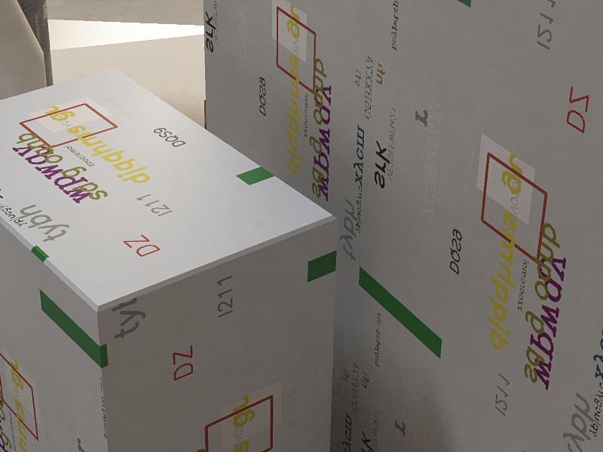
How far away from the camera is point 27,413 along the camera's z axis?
32.1 centimetres

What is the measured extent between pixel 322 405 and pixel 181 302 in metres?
0.06

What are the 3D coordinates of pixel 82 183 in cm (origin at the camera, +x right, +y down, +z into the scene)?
(-5.0, -1.0, 30.9)

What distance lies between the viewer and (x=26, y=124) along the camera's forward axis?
0.33 m

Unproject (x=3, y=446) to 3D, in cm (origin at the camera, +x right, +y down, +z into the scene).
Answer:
(-7.6, 5.6, 34.4)

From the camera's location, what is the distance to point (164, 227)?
0.961 ft

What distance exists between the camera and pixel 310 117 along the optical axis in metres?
0.33

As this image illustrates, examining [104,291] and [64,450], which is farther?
[64,450]

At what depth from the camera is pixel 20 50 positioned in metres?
0.40

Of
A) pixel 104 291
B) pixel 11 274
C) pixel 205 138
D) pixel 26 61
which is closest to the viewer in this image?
pixel 104 291

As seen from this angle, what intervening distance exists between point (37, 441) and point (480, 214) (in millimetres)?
122

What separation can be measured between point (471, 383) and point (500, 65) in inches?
2.98

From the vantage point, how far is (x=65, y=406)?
11.73 inches

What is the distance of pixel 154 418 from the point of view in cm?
29.0

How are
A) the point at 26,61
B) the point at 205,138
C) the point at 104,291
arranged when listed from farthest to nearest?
the point at 26,61 → the point at 205,138 → the point at 104,291

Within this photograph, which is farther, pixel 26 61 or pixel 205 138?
pixel 26 61

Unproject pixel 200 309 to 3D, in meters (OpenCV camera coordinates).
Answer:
(-0.021, 0.018, 0.284)

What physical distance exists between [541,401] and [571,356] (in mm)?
17

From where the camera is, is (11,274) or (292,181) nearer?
(11,274)

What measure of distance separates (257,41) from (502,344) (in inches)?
4.28

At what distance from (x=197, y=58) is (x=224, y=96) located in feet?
1.27

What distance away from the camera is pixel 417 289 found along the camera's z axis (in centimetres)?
30.5

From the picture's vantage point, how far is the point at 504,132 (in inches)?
10.25
